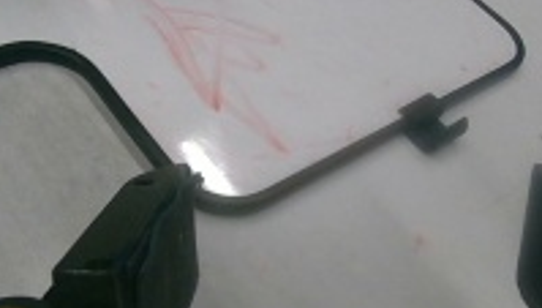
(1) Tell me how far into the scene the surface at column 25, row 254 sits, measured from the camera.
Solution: about 15cm
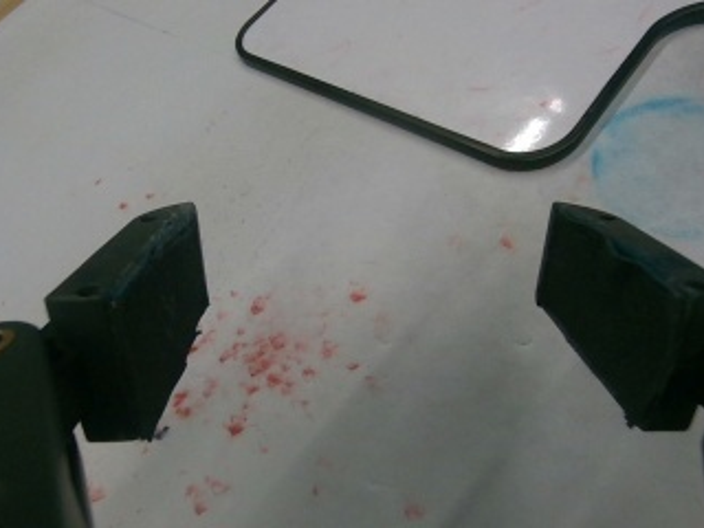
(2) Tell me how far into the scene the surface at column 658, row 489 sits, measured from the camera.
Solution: about 10cm
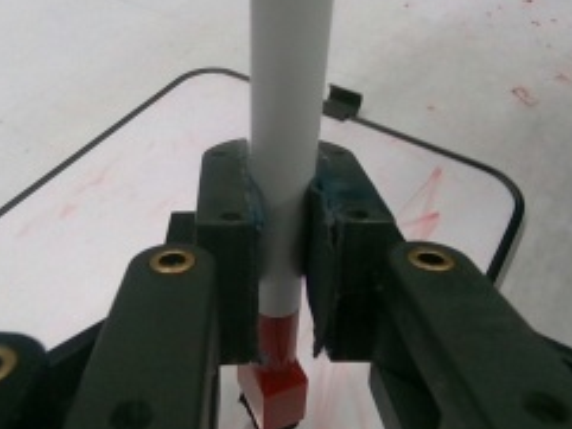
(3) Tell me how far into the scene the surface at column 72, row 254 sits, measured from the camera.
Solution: about 17cm
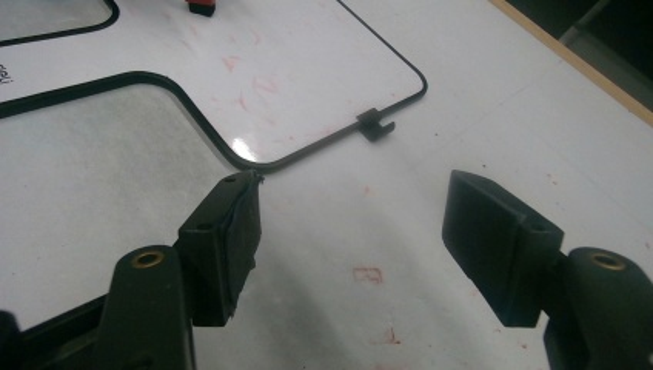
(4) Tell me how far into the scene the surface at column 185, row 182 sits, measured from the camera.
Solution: about 15cm
